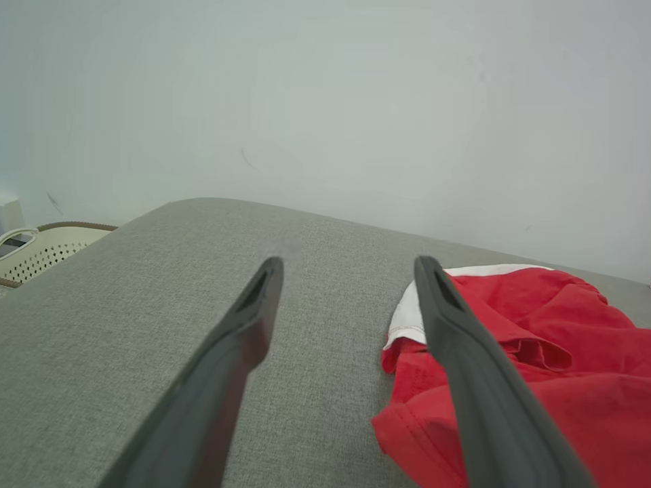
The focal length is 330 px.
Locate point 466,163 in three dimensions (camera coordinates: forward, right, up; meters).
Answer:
(0.560, 0.243, 0.140)

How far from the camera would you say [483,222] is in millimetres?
593

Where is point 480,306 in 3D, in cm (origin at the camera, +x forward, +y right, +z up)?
(26.9, 13.1, -5.3)

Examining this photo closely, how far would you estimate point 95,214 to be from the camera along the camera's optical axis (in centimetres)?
70.3

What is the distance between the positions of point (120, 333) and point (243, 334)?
20.8 centimetres

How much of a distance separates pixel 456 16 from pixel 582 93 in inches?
9.25

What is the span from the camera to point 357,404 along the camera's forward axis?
0.676ft

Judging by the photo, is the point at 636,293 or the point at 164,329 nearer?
the point at 164,329

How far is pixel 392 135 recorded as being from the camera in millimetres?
561

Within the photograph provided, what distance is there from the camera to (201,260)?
325mm

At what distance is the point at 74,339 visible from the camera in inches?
9.05

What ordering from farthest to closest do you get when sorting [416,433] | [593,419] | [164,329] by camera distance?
1. [164,329]
2. [593,419]
3. [416,433]

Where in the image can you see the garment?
[574,367]

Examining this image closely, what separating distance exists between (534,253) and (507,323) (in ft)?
1.442

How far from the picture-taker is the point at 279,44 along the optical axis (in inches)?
21.15

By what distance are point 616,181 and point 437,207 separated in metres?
0.308

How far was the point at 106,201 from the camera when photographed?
0.688 meters

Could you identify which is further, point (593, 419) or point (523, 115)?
point (523, 115)
